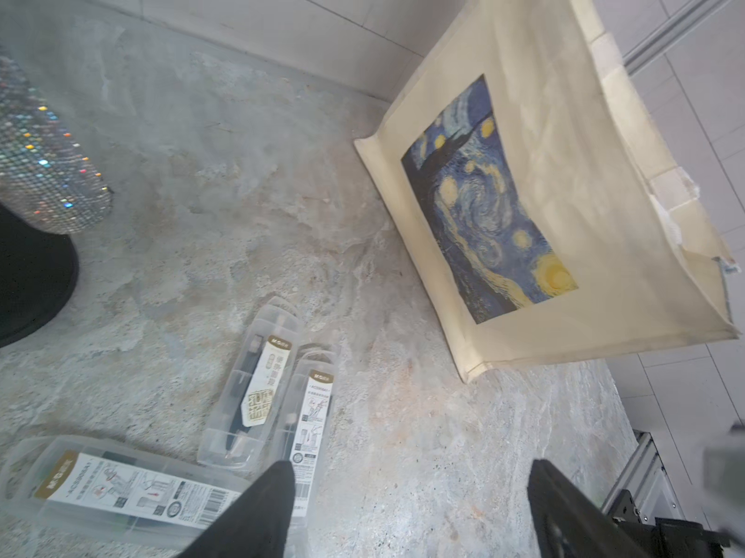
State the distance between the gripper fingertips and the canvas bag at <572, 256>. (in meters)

0.253 m.

